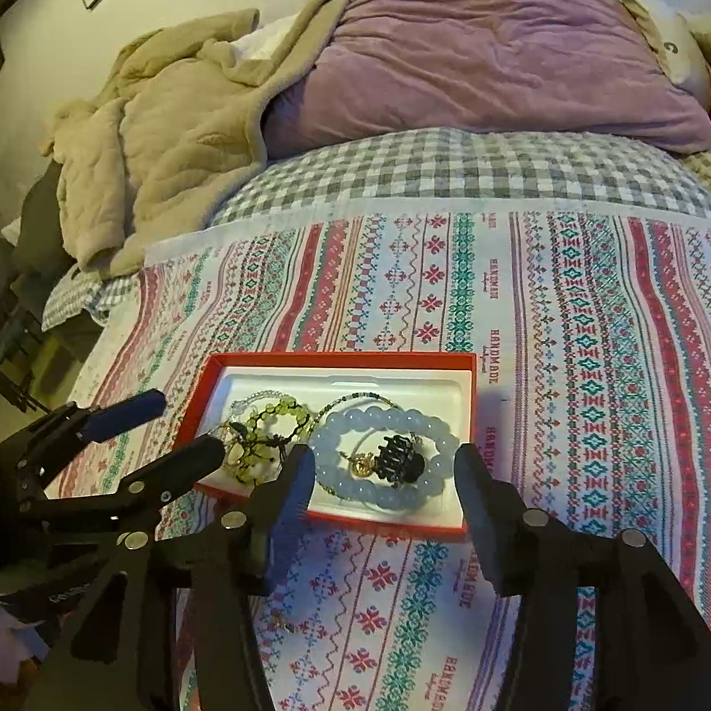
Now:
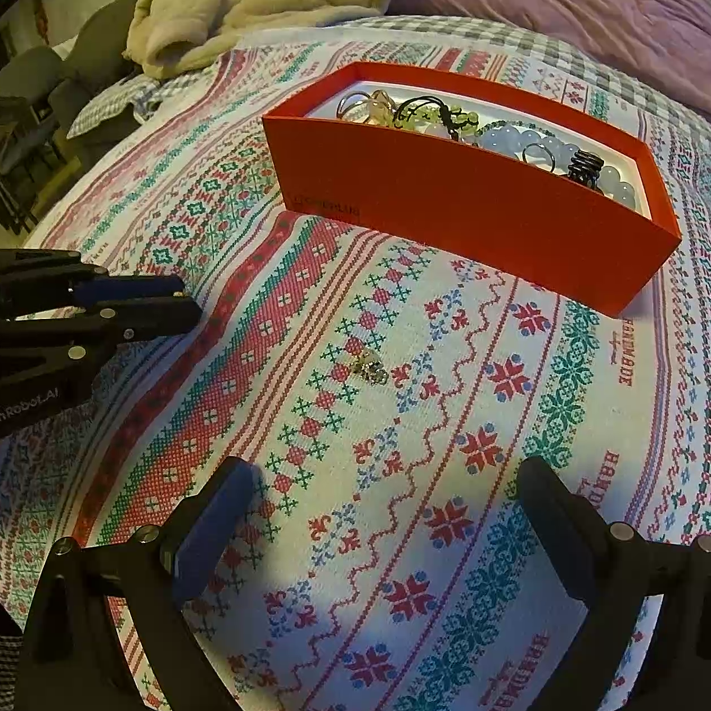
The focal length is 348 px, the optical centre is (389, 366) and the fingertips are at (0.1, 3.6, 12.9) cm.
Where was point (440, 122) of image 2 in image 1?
[275, 446]
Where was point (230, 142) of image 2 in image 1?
[163, 421]
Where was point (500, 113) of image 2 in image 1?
[334, 383]
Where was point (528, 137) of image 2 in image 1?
[350, 420]
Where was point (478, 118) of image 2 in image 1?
[311, 413]
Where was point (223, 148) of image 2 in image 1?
[161, 430]
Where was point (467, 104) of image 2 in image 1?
[309, 380]
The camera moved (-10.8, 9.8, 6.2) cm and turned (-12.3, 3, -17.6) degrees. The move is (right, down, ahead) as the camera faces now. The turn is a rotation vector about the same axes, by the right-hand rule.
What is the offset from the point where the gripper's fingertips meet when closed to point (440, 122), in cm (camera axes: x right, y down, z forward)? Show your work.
Same point in image 1: (275, 446)
Lens distortion: too large to triangulate
Estimated depth ~ 13.6 cm
Right of the camera ~ 2.5 cm
Down from the camera ~ -11.8 cm
Offset = (right, down, depth) - fingertips = (2.5, -11.8, 13.6) - (0.1, 3.6, 12.9) = (2.4, -15.4, 0.7) cm
Is that point where the fingertips would close? no
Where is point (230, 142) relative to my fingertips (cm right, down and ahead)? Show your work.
Same point in image 1: (163, 421)
Lens distortion: too large to triangulate
Estimated depth ~ 20.9 cm
Right of the camera ~ -12.4 cm
Down from the camera ~ -17.5 cm
Offset = (right, down, depth) - fingertips = (-12.4, -17.5, 20.9) - (0.1, 3.6, 12.9) = (-12.5, -21.1, 8.0) cm
Is that point where the fingertips would close? no
